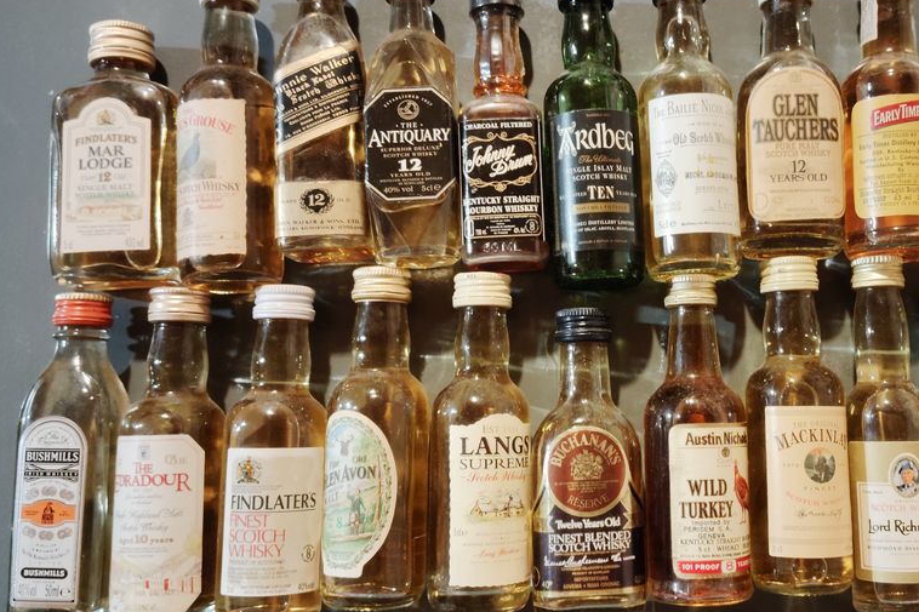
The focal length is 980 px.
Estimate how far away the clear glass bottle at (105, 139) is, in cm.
35.8
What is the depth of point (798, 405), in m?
0.330
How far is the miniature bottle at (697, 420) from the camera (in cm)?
34.4
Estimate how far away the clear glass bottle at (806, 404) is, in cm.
34.7
